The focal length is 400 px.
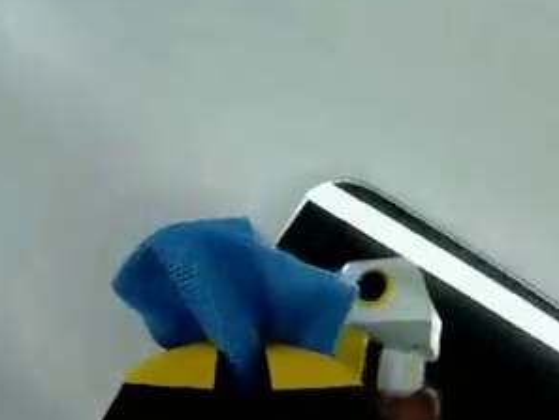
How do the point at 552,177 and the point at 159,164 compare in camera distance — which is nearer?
the point at 552,177

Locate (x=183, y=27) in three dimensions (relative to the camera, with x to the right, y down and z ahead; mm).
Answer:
(-46, -90, 176)

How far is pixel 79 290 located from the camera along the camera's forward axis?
0.16 meters

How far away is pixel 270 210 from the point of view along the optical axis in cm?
14.8

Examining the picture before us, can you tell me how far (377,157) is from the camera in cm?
14.3

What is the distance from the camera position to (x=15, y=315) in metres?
0.17

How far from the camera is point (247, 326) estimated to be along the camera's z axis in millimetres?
107

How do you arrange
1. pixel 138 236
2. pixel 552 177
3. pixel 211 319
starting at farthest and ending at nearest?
pixel 138 236 → pixel 552 177 → pixel 211 319

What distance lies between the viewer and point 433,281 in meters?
0.12

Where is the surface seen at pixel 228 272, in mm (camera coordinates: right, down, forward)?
(-14, 18, 111)

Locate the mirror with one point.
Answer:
(541, 385)

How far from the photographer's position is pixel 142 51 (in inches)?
7.07

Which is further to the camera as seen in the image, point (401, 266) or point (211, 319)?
point (401, 266)

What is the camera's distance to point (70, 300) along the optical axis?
6.31 inches

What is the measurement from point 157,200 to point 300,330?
3.27 inches

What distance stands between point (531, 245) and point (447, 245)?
0.04m

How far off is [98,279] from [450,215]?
14.4 cm

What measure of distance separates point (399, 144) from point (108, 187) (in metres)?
0.13
